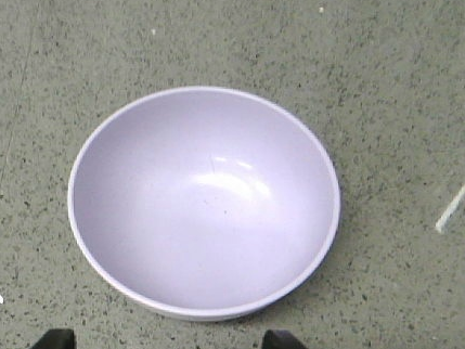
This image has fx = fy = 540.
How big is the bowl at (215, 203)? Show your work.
Actual size ≈ 13.0 cm
Edge pixels: (68, 203), (339, 203)
Size in the image = 339 − 68 = 271 px
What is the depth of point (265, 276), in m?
0.28
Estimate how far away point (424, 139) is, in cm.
35.0
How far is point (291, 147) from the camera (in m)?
0.29
